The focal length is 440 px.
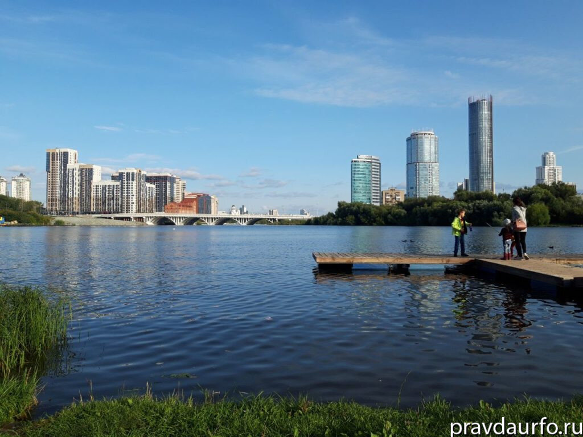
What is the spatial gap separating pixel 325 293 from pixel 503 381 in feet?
31.8

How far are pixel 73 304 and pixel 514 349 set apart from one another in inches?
519

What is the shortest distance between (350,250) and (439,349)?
30.5 m

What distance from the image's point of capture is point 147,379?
747cm

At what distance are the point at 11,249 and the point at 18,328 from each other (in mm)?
38780

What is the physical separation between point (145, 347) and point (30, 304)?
261 centimetres

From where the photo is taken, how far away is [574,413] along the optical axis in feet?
15.7

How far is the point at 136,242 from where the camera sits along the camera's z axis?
56438mm

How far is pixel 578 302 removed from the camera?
1386cm

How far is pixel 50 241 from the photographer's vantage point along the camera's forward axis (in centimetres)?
5584

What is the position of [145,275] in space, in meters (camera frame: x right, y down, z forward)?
(-7.57, 2.94, 22.89)

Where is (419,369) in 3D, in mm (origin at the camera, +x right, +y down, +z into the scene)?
(2228, 2613, 7660)

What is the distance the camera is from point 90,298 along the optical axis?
1606 cm

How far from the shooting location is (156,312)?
526 inches

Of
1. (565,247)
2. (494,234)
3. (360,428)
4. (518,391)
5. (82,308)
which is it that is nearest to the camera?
(360,428)

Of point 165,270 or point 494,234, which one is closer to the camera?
point 165,270

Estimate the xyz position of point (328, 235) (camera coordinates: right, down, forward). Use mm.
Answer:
(6636, 3090, 78562)

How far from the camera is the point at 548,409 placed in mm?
4965

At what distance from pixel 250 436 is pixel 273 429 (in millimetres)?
276

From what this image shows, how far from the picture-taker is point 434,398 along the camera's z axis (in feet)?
20.6

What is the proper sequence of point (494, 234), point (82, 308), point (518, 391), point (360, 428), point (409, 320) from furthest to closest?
point (494, 234)
point (82, 308)
point (409, 320)
point (518, 391)
point (360, 428)

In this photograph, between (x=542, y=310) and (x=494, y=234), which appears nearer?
(x=542, y=310)
